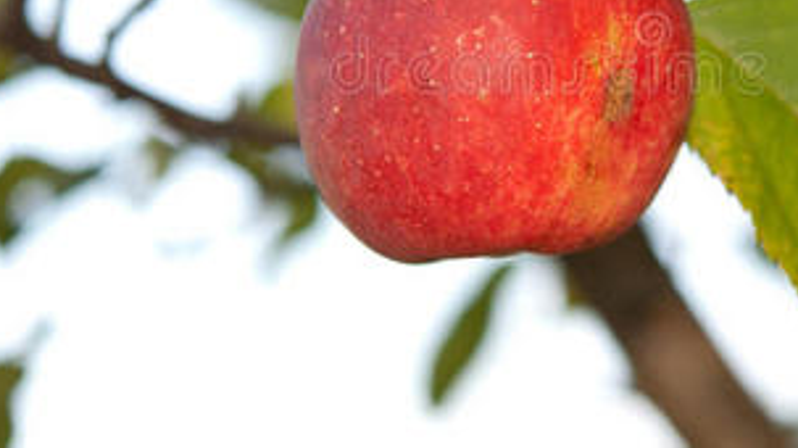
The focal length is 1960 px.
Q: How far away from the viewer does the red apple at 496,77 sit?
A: About 333 millimetres
